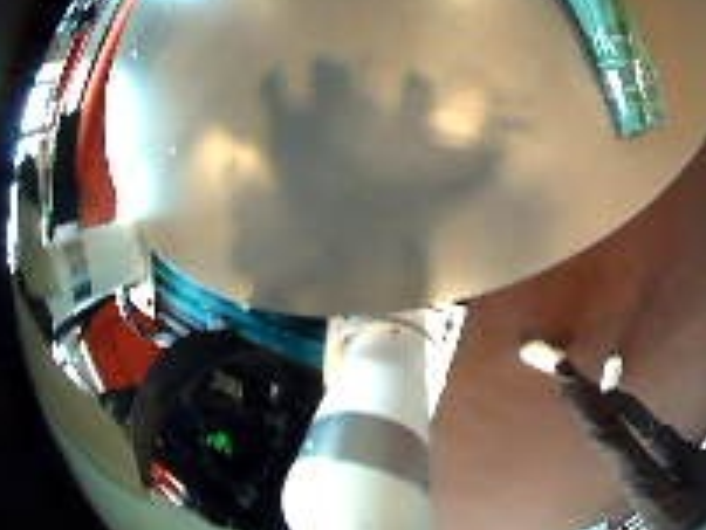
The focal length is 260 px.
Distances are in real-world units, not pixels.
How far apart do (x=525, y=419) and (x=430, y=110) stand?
149.6 cm

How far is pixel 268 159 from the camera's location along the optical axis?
203 mm

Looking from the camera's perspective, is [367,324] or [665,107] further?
[367,324]

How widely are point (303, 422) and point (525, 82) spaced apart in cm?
46.1

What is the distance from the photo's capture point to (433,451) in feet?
4.18

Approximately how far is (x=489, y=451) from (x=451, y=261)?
1574 millimetres

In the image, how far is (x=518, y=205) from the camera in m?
0.15

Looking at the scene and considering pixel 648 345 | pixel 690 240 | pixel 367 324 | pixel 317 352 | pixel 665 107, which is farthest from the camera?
pixel 648 345

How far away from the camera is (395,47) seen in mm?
150

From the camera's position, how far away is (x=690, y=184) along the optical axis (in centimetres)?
45.0

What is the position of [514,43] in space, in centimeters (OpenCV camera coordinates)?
(9.2, -15.5, 11.9)

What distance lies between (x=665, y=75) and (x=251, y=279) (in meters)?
0.39

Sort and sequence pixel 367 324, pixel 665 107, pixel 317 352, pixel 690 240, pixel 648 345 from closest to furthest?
pixel 665 107, pixel 367 324, pixel 317 352, pixel 690 240, pixel 648 345

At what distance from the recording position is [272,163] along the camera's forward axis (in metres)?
0.20

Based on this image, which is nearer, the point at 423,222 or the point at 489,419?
the point at 423,222

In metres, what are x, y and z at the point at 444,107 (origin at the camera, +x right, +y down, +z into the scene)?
(0.052, -0.105, 0.149)

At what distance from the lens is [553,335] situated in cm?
88.9

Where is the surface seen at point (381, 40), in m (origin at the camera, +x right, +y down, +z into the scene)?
(0.003, -0.155, 0.152)

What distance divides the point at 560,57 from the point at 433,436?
61.61 inches

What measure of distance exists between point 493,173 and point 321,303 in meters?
0.16

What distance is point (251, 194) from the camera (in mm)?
216

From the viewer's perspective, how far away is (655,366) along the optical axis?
73.1 centimetres

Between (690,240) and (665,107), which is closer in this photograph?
(665,107)
